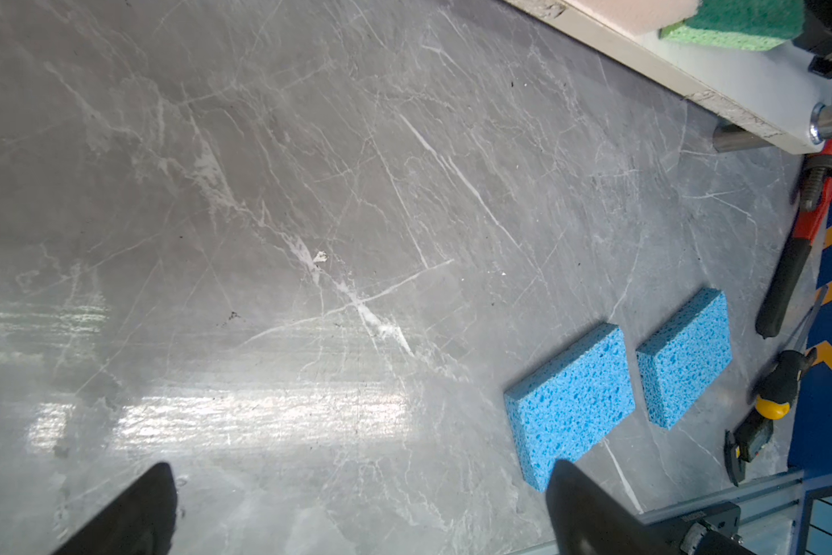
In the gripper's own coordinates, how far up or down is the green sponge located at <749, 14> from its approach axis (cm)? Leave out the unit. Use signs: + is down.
-10.9

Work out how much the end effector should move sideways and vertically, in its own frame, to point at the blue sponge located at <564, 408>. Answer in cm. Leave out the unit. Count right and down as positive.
(14.9, 12.9)

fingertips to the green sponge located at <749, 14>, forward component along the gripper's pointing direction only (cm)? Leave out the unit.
18.1

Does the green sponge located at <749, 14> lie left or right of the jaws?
right

